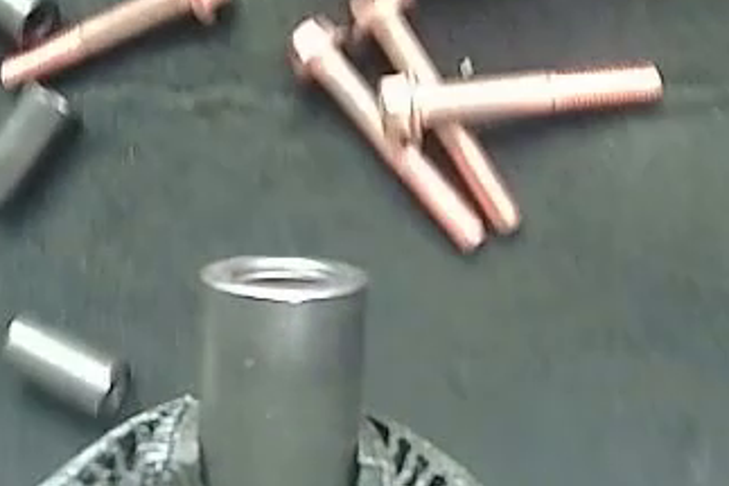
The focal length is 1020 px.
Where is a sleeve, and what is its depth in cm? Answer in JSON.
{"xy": [283, 358], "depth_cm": 11.4}
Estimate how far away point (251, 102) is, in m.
0.308
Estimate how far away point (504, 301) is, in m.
0.291
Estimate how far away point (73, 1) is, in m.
0.318
